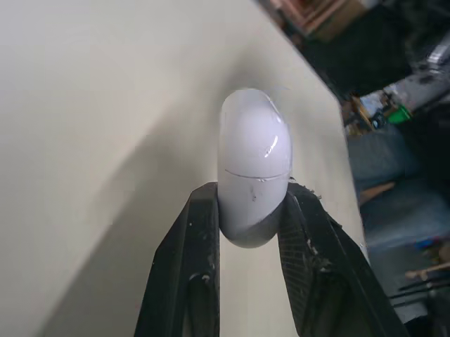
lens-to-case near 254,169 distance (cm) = 6.9
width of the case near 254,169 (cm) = 1.9
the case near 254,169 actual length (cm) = 4.6
